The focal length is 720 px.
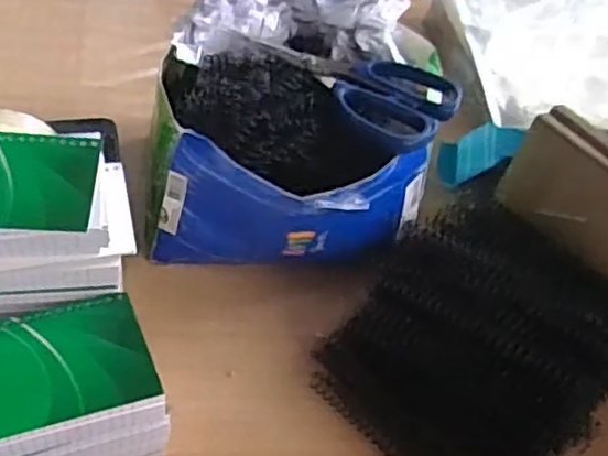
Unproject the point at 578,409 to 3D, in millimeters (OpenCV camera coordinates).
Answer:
(178, 120, 494)

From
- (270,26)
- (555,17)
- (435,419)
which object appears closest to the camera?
(435,419)

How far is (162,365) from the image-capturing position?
1.654ft

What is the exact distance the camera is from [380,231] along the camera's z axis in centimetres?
53.9

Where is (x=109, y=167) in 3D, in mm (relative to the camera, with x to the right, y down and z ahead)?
(-131, -40, 473)

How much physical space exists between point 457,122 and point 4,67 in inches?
18.47

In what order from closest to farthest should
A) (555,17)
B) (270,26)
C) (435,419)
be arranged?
1. (435,419)
2. (270,26)
3. (555,17)

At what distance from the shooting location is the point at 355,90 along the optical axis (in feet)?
1.708

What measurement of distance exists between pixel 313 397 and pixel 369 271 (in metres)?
0.103

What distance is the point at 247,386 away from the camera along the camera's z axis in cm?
50.5

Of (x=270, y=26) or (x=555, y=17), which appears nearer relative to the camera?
(x=270, y=26)

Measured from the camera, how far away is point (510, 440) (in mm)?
485

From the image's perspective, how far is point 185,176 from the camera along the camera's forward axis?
1.645 ft

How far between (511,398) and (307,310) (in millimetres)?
154

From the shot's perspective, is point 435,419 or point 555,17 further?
point 555,17

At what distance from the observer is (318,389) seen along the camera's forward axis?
515mm

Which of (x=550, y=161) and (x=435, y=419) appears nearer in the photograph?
(x=435, y=419)

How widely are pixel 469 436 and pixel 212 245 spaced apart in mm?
226

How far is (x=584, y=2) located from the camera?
86.5 cm

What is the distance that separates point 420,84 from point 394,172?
0.092 metres

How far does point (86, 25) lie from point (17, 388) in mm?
525

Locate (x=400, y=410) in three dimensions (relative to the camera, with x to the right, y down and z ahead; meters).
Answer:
(0.066, 0.129, 0.510)

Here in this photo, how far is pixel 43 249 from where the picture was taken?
405mm
